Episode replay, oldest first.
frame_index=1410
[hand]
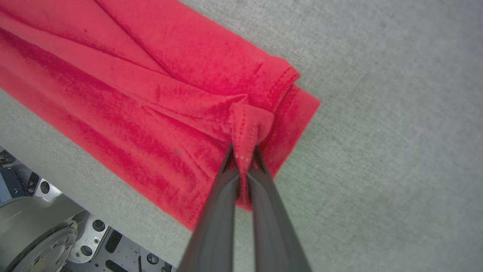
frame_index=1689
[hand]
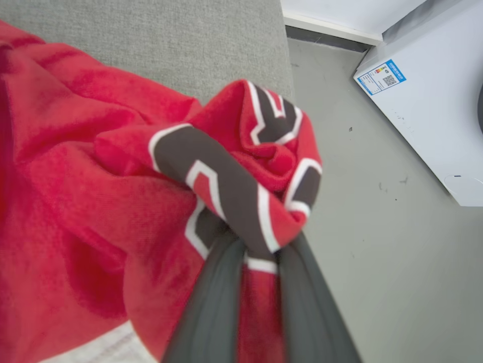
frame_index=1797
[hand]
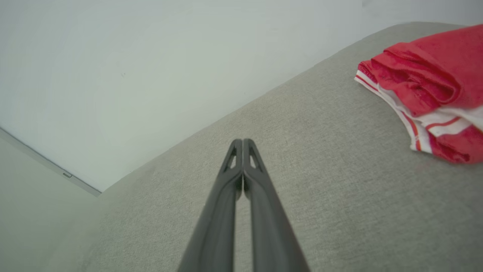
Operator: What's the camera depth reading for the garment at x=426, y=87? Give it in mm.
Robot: Around 170 millimeters
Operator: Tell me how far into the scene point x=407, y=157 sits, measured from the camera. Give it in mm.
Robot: Around 169 millimeters
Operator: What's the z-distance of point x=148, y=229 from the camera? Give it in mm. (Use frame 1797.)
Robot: Around 307 millimeters
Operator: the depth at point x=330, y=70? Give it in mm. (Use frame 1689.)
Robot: Around 757 millimeters
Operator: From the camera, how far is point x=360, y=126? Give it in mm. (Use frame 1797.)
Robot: Around 221 millimeters
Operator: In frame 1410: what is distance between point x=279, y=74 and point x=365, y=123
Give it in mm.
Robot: Around 62 millimeters
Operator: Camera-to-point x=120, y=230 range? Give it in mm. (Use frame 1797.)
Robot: Around 357 millimeters
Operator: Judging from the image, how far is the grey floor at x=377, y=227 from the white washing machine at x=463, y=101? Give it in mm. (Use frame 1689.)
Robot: Around 411 millimeters
